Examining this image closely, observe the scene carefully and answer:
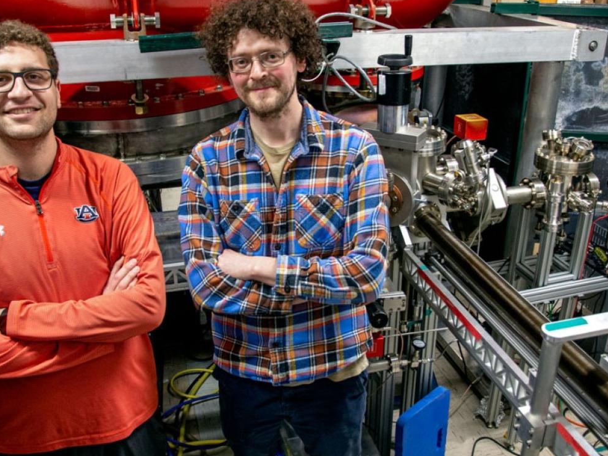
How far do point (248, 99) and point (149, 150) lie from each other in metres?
0.83

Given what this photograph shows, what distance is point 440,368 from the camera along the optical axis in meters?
2.80

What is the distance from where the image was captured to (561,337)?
1.06 meters

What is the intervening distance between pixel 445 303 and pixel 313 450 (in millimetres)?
539

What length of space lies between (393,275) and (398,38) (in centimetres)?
74

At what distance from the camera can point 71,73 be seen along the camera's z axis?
1.68m

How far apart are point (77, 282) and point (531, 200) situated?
4.84ft

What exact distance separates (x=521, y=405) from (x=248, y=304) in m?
0.63

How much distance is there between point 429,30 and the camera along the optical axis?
1.96 m

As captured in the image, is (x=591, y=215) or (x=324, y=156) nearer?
(x=324, y=156)

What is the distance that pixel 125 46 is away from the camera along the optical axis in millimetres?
1695

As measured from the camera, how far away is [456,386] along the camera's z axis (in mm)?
2690

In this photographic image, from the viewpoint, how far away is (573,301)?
2.27m

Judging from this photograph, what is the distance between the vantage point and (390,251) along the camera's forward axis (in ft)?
6.22

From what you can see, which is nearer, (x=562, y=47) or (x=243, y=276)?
(x=243, y=276)

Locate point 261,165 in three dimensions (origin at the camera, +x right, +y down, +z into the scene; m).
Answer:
(-0.10, -0.15, 1.41)

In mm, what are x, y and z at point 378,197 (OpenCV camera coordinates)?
(170, -70, 1393)

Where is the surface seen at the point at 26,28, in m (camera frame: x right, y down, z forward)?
(-0.63, -0.46, 1.38)

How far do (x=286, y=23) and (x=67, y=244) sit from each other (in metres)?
0.71

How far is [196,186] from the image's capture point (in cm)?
143
